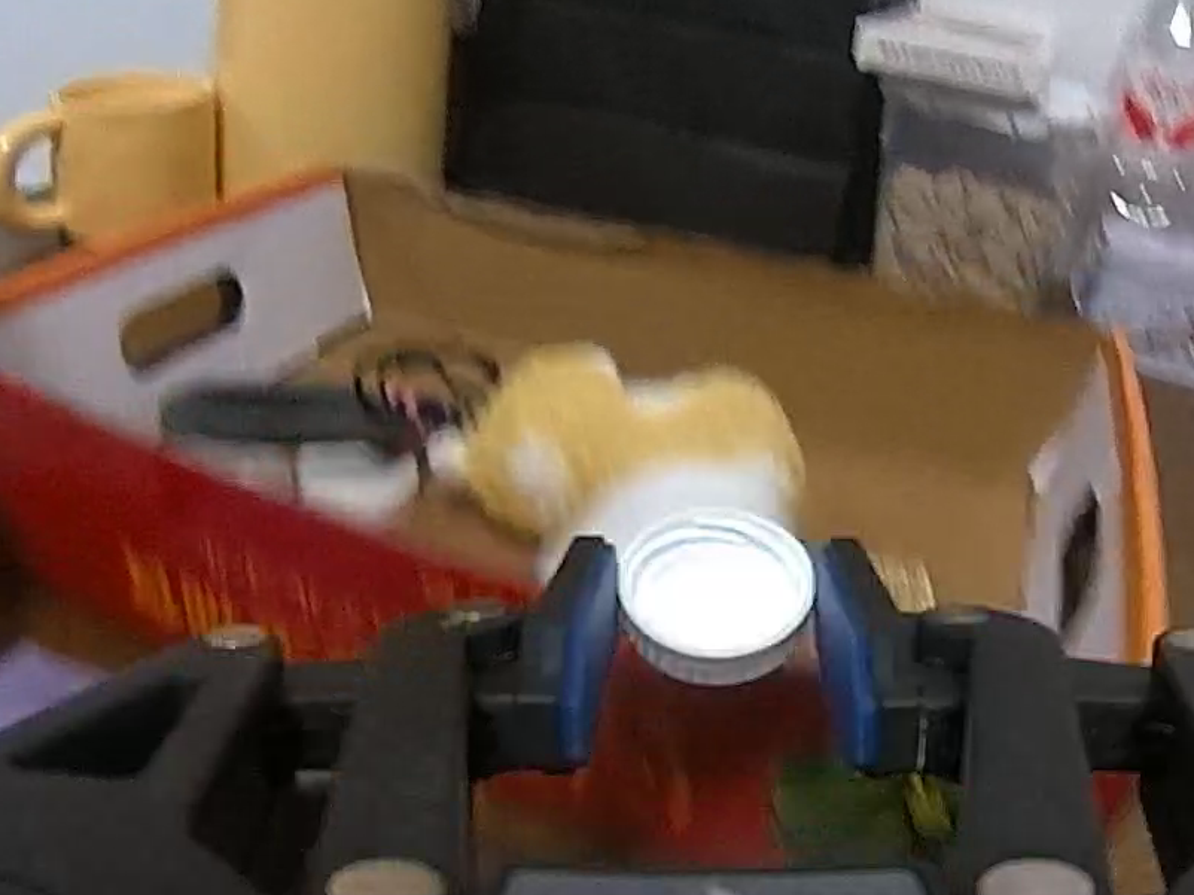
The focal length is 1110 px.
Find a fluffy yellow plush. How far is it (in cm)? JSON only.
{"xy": [559, 435], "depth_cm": 31.5}
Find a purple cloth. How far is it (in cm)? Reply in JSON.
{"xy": [5, 676], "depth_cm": 21.5}
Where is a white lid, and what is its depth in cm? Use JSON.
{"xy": [715, 583], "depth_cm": 13.7}
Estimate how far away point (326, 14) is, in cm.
54.3
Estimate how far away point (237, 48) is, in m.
0.553
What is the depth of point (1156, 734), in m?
0.085
